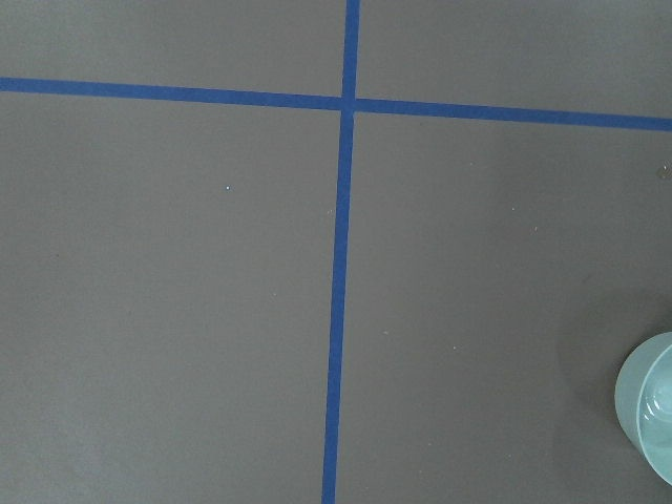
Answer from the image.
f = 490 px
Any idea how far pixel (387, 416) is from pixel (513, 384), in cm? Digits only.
10.0
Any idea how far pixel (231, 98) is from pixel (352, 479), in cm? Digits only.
30.4
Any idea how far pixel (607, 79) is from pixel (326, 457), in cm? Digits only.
36.1
